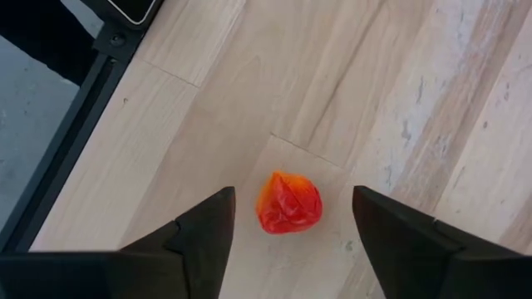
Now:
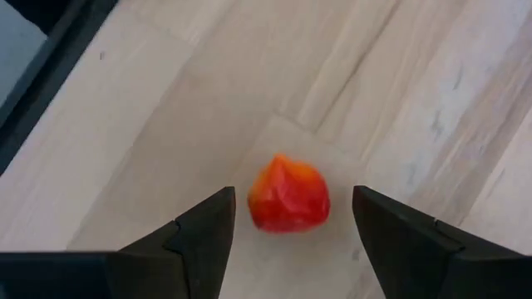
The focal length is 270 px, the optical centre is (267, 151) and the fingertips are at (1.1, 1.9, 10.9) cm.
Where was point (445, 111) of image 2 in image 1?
[411, 121]
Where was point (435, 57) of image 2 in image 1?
[398, 76]
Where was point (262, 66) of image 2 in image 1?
[257, 96]
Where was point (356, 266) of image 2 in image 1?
[350, 255]
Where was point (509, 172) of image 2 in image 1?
[469, 167]
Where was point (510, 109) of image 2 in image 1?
[465, 113]
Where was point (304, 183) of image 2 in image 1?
[299, 191]
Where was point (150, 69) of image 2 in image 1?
[166, 108]
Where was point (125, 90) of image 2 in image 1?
[146, 128]
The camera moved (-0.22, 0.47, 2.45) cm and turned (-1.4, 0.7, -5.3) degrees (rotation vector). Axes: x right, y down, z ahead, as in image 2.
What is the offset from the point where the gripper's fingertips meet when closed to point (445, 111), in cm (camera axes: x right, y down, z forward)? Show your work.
In image 1: (411, 121)
Lens distortion: small
With the camera's turn undone = (411, 121) rotated by (1.4, -0.7, 5.3) degrees = (410, 128)
Disparity in x = 410 - 445 = -35 px
Pixels from centre = 410 - 267 = 143 px
Depth = (focal length · move right - pixels from centre · move ahead) / disparity = (270 · (-0.22) - 143 · 2.45) / (-35) = (-59.4 - 350.35) / (-35) = -409.75 / (-35) = 11.7 cm
Right of the camera = (x - centre x) · depth / focal length = (445 - 267) · 11.7 / 270 = 7.7 cm
Down from the camera = (y - centre y) · depth / focal length = (111 - 151) · 11.7 / 270 = -1.7 cm
Offset = (right, down, depth) - fingertips = (7.7, -1.7, 11.7) - (1.1, 1.9, 10.9) = (6.6, -3.6, 0.8) cm
If I closed now, would that point be between the fingertips? no
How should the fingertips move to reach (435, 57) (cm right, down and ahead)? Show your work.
In image 1: (398, 76)
Lens distortion: small
With the camera's turn undone = (398, 76) rotated by (1.4, -0.7, 5.3) degrees = (401, 82)
Disparity in x = 401 - 435 = -34 px
Pixels from centre = 401 - 267 = 134 px
Depth = (focal length · move right - pixels from centre · move ahead) / disparity = (270 · (-0.22) - 134 · 2.45) / (-34) = (-59.4 - 328.3) / (-34) = -387.7 / (-34) = 11.4 cm
Right of the camera = (x - centre x) · depth / focal length = (435 - 267) · 11.4 / 270 = 7.1 cm
Down from the camera = (y - centre y) · depth / focal length = (57 - 151) · 11.4 / 270 = -4.0 cm
Offset = (right, down, depth) - fingertips = (7.1, -4.0, 11.4) - (1.1, 1.9, 10.9) = (6.0, -5.9, 0.5) cm
If I closed now, would that point be between the fingertips? no
